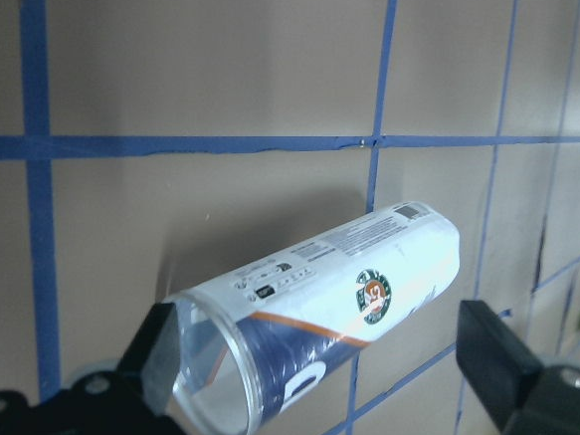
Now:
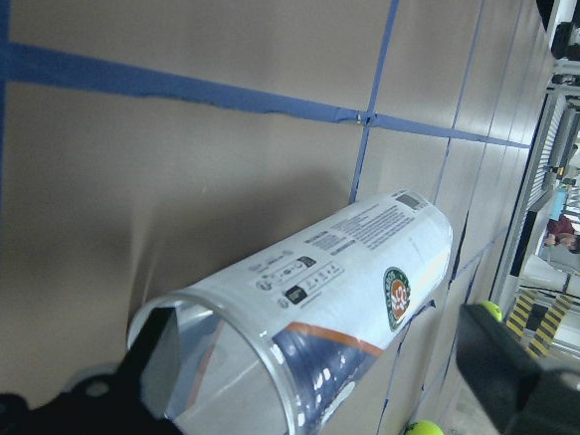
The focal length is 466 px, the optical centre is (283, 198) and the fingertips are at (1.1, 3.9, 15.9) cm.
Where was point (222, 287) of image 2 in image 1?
[210, 287]
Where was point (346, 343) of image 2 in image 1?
[307, 330]
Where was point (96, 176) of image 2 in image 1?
[120, 214]
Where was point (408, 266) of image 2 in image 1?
[389, 268]
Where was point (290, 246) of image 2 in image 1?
[277, 255]
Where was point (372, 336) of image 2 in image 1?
[339, 326]
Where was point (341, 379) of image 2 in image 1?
[303, 360]
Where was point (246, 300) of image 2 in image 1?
[223, 296]
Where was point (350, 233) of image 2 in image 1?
[334, 243]
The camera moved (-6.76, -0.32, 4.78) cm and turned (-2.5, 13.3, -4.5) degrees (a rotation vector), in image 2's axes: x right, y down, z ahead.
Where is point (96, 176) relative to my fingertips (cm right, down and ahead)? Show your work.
In image 1: (120, 214)
Lens distortion: small
Corrected for the turn = (120, 214) rotated by (2.5, -13.3, 4.5) degrees = (-15, 175)
Parallax in x = -15 - 96 = -111 px
Pixels from centre = -15 - 283 = -298 px
Depth = (focal length · move right - pixels from centre · move ahead) / parallax = (466 · (-6.76) - (-298) · 4.78) / (-111) = (-3150.16 - (-1424.44)) / (-111) = -1725.72 / (-111) = 15.5 cm
Right of the camera = (x - centre x) · depth / focal length = (96 - 283) · 15.5 / 466 = -6.2 cm
Down from the camera = (y - centre y) · depth / focal length = (176 - 198) · 15.5 / 466 = -0.7 cm
Offset = (right, down, depth) - fingertips = (-6.2, -0.7, 15.5) - (1.1, 3.9, 15.9) = (-7.3, -4.6, -0.4) cm
Between the fingers? no
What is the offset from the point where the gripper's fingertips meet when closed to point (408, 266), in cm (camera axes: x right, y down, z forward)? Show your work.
In image 1: (389, 268)
Lens distortion: small
Corrected for the turn = (389, 268) rotated by (2.5, -13.3, 4.5) degrees = (274, 250)
Parallax in x = 274 - 408 = -134 px
Pixels from centre = 274 - 283 = -9 px
Depth = (focal length · move right - pixels from centre · move ahead) / parallax = (466 · (-6.76) - (-9) · 4.78) / (-134) = (-3150.16 - (-43.02)) / (-134) = -3107.14 / (-134) = 23.2 cm
Right of the camera = (x - centre x) · depth / focal length = (408 - 283) · 23.2 / 466 = 6.2 cm
Down from the camera = (y - centre y) · depth / focal length = (266 - 198) · 23.2 / 466 = 3.4 cm
Offset = (right, down, depth) - fingertips = (6.2, 3.4, 23.2) - (1.1, 3.9, 15.9) = (5.1, -0.5, 7.3) cm
Between the fingers? no
